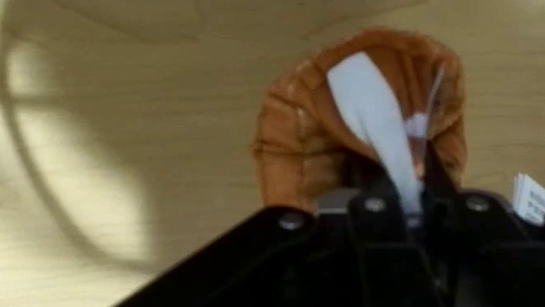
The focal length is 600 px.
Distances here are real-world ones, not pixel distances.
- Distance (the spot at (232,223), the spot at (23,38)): 0.122 m
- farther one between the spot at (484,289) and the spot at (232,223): The spot at (232,223)
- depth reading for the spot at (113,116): 0.259 m
